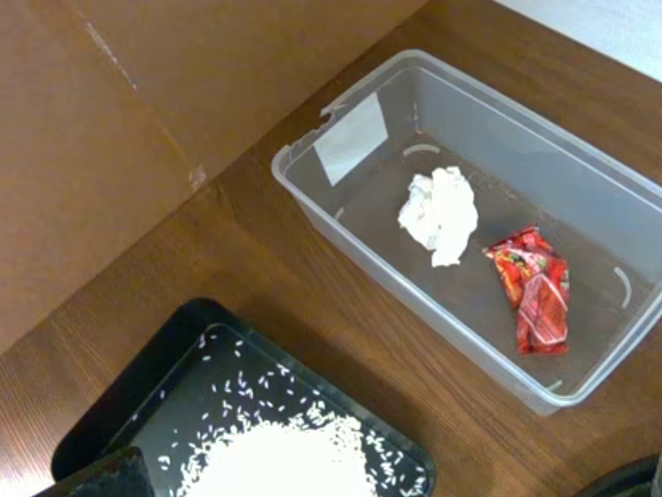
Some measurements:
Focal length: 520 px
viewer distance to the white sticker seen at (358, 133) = 50 centimeters.
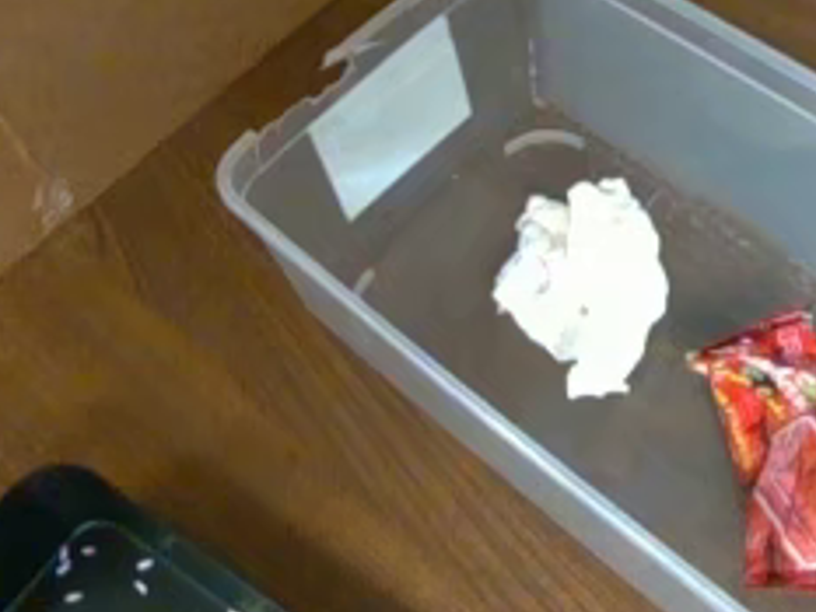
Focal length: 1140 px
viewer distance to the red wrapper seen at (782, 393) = 44 centimeters.
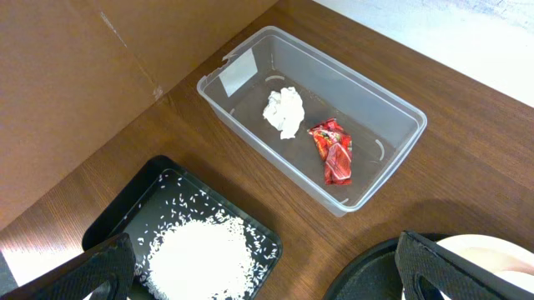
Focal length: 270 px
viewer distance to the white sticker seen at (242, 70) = 50 centimeters.
